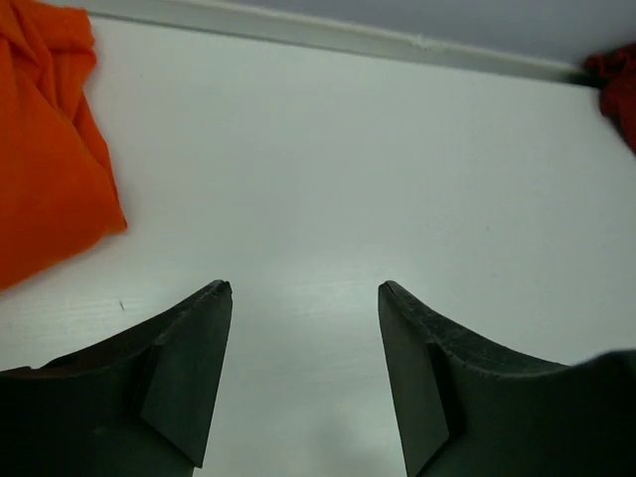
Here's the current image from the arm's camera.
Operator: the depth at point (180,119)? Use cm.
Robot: 33.6 cm
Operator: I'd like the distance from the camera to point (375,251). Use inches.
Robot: 14.8 in
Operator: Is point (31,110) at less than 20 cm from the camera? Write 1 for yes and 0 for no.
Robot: 0
